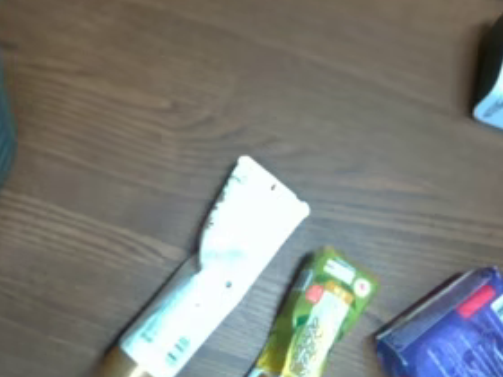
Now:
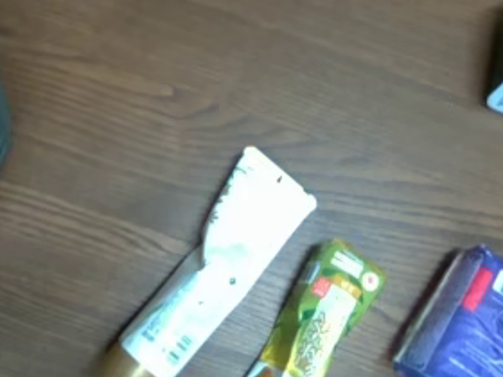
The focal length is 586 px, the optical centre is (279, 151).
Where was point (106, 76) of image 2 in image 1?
[107, 89]
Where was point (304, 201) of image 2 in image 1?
[298, 209]
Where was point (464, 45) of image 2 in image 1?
[450, 60]
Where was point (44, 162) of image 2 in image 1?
[46, 172]
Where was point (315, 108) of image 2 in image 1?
[308, 120]
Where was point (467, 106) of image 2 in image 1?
[454, 118]
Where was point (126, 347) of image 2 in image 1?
[125, 348]
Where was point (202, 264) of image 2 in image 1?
[198, 268]
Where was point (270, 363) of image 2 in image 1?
[266, 369]
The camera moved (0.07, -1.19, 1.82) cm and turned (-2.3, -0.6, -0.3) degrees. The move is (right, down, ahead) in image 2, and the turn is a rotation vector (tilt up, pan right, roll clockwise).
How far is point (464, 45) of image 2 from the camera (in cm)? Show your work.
Match in image 1: (450, 60)
Lens distortion: small
Without the rotation = (450, 60) rotated by (2.3, 0.6, 0.3) degrees = (458, 36)
Parallax in y = 36 − 45 = -9 px, too small to triangulate
Depth by eye ≈ 58.1 cm
